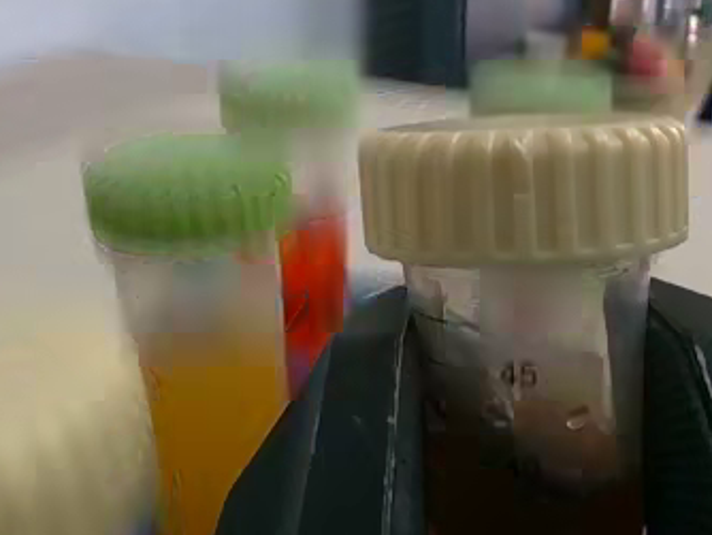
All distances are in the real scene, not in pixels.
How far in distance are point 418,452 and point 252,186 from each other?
0.08 m

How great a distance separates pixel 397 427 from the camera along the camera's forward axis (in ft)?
0.23

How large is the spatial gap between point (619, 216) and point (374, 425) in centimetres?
2.7

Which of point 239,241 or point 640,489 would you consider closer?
point 640,489

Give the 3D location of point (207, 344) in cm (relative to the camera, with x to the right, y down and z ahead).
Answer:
(-2.6, 1.4, 15.6)

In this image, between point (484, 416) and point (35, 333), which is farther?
point (35, 333)

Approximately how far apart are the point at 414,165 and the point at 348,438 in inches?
0.97

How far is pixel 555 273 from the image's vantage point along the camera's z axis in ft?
0.24

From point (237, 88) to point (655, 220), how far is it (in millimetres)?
149

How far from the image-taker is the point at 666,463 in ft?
0.24

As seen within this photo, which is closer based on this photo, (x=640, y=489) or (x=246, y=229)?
(x=640, y=489)

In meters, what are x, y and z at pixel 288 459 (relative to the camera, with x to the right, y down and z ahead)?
(-0.005, 0.015, 0.068)

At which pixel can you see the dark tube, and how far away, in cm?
(525,423), 7.8 cm

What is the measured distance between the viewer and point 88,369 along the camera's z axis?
0.297ft

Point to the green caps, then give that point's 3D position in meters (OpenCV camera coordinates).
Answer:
(290, 94), at (-0.015, -0.042, 0.207)

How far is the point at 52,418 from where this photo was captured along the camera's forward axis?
3.30 inches

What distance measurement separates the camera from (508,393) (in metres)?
0.08

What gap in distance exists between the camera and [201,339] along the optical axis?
0.510ft

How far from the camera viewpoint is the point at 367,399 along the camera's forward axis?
0.237 feet
